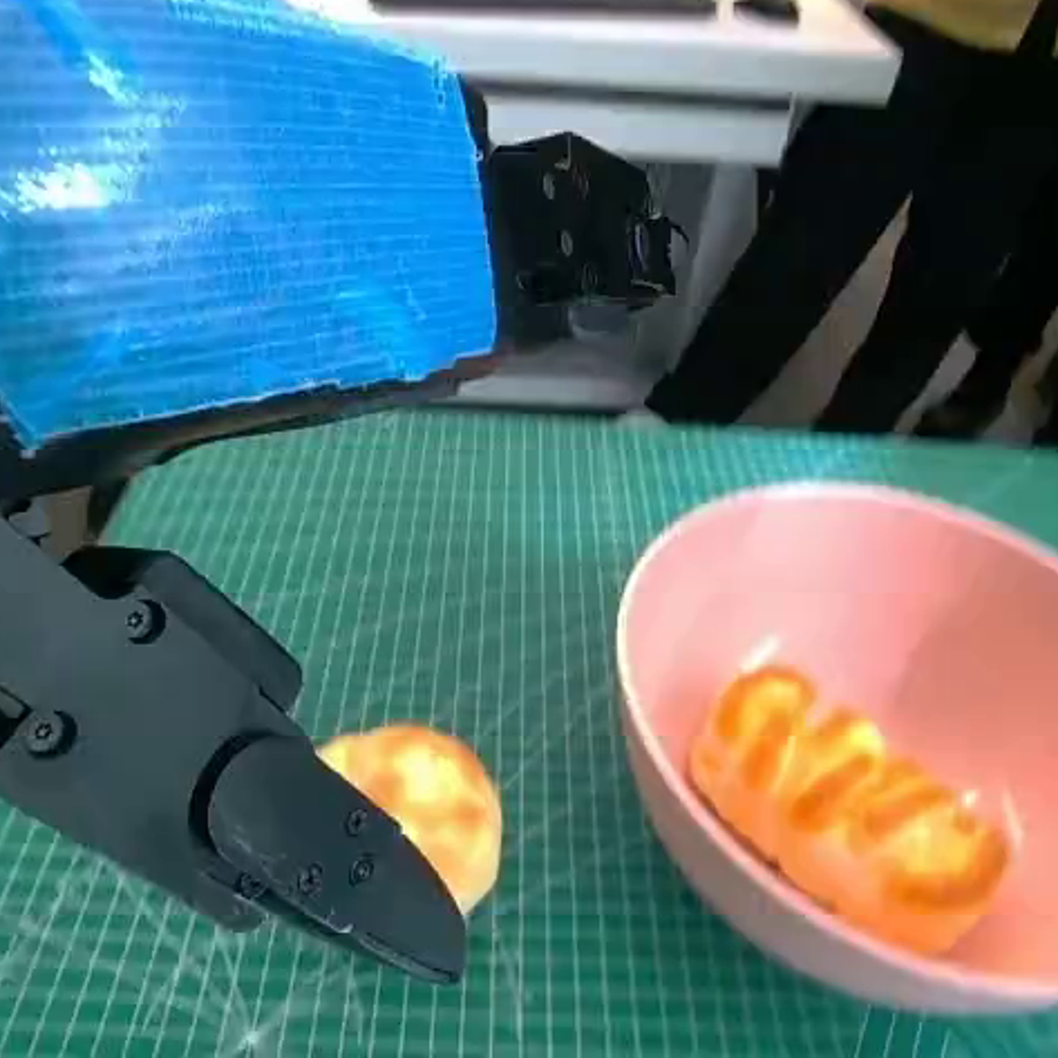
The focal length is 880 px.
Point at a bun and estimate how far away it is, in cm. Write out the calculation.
Pixel: (430, 810)
Opposite edges: (372, 729), (497, 864)
Size in the image = √((497 − 372)² + (864 − 729)²) = 184 px
Real size ≈ 6.5 cm
Distance from the camera = focal length × real size ÷ size in the image = 880 × 6.5 ÷ 184 = 31.1 cm
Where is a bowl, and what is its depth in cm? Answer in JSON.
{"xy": [1005, 622], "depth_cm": 34.4}
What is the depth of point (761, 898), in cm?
23.8
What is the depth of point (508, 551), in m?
0.460
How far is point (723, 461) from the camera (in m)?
0.528
